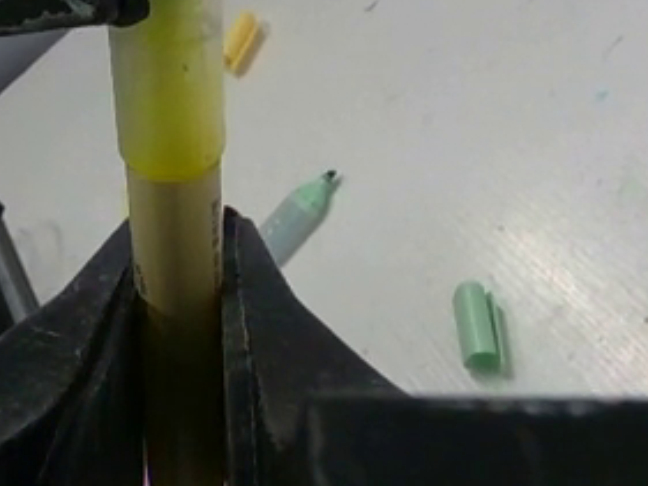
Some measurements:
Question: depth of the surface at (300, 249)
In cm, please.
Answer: 55.2 cm or so.

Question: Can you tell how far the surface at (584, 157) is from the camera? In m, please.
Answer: Approximately 0.500 m.

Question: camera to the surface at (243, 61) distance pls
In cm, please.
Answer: Looks like 63.9 cm.

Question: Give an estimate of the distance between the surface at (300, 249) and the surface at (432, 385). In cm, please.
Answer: approx 11.8 cm

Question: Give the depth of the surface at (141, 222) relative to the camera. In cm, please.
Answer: 10.6 cm or so.

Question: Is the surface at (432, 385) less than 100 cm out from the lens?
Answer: yes

